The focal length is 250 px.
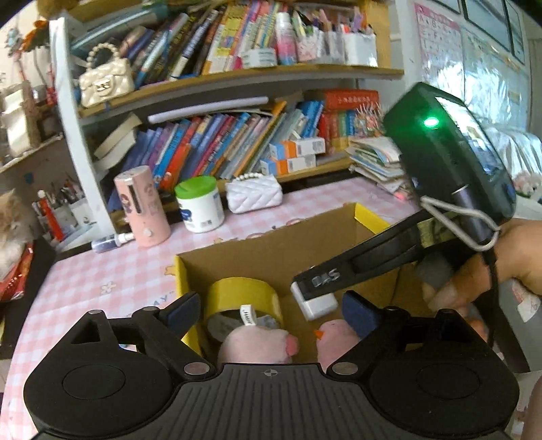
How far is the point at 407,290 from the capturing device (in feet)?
0.81

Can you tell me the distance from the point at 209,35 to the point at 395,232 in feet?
2.05

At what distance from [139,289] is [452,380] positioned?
44.0 centimetres

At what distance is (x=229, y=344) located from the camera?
0.21 m

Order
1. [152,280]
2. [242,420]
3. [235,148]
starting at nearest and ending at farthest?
[242,420] < [152,280] < [235,148]

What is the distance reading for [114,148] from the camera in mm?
479

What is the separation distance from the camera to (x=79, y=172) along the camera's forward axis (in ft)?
1.41

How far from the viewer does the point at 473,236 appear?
0.305ft

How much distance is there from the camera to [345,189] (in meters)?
0.62

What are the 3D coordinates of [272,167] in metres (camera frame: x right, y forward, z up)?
(-0.001, 0.629, 0.169)

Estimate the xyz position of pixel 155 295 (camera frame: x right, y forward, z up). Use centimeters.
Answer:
(-18.7, 36.9, -10.0)

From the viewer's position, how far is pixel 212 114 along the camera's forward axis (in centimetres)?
57.0

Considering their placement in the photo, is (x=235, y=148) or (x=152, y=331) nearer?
(x=152, y=331)

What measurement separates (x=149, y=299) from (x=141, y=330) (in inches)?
12.95

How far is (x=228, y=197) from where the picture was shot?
53.7cm

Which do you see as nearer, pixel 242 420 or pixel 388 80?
pixel 242 420

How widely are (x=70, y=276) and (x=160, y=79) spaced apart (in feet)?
1.63

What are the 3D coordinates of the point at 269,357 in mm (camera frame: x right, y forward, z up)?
(-2, 192, -102)

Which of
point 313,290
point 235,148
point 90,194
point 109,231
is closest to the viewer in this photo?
point 313,290

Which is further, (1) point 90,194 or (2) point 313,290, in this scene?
(1) point 90,194

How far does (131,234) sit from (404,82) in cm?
87.6

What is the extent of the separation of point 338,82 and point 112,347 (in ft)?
3.18

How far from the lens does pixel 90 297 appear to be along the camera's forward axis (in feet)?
1.22
